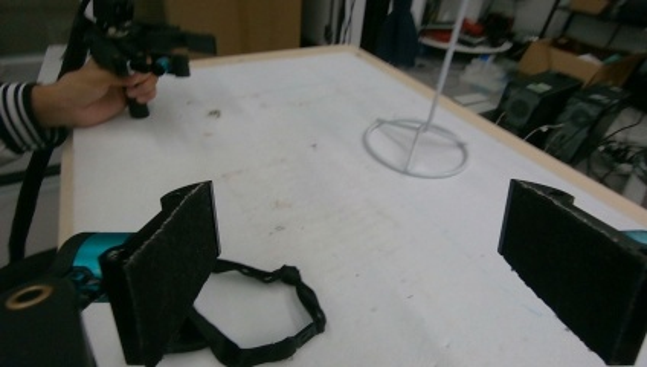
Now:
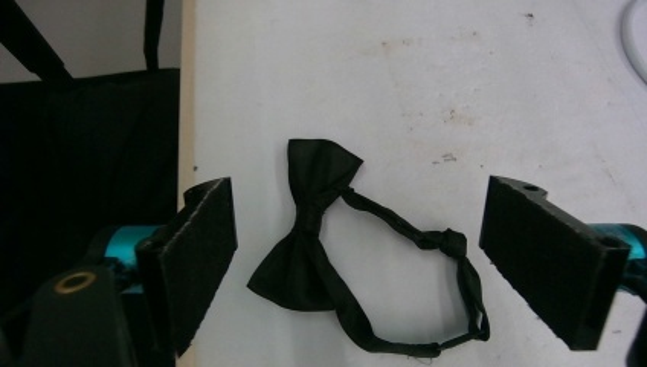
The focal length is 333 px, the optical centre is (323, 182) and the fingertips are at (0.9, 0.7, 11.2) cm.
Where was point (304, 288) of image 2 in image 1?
[178, 335]
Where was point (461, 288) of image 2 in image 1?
[302, 301]
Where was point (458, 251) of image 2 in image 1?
[293, 278]
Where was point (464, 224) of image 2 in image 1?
[298, 263]
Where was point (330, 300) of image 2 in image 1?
[203, 339]
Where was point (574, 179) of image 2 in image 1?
[362, 220]
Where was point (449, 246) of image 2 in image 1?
[285, 276]
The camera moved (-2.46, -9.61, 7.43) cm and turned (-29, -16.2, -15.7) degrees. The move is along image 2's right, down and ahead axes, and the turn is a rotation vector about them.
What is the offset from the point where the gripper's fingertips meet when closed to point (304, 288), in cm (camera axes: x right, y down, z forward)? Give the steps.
In image 1: (178, 335)
Lens distortion: small
Corrected for the turn = (178, 335) rotated by (29, 16.2, 15.7) degrees = (278, 127)
Disparity in y = 127 - 288 = -161 px
Pixels from centre = 127 - 182 = -55 px
Depth = (focal length * move down - pixels from centre * move ahead) / disparity = (333 * (-9.61) - (-55) * 7.43) / (-161) = (-3200.13 - (-408.65)) / (-161) = -2791.48 / (-161) = 17.3 cm
Right of the camera = (x - centre x) * depth / focal length = (304 - 323) * 17.3 / 333 = -1.0 cm
Down from the camera = (y - centre y) * depth / focal length = (288 - 182) * 17.3 / 333 = 5.5 cm
From the fingertips = (right, down, depth) - fingertips = (-1.0, 5.5, 17.3) - (0.9, 0.7, 11.2) = (-1.9, 4.8, 6.1) cm
Between the fingers? no
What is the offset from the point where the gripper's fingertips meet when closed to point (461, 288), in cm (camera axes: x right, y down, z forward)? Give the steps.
In image 1: (302, 301)
Lens distortion: small
Corrected for the turn = (302, 301) rotated by (29, 16.2, 15.7) degrees = (389, 132)
Disparity in y = 132 - 288 = -156 px
Pixels from centre = 132 - 182 = -50 px
Depth = (focal length * move down - pixels from centre * move ahead) / disparity = (333 * (-9.61) - (-50) * 7.43) / (-156) = (-3200.13 - (-371.5)) / (-156) = -2828.63 / (-156) = 18.1 cm
Right of the camera = (x - centre x) * depth / focal length = (461 - 323) * 18.1 / 333 = 7.5 cm
Down from the camera = (y - centre y) * depth / focal length = (288 - 182) * 18.1 / 333 = 5.8 cm
From the fingertips = (right, down, depth) - fingertips = (7.5, 5.8, 18.1) - (0.9, 0.7, 11.2) = (6.6, 5.1, 6.9) cm
Between the fingers? no
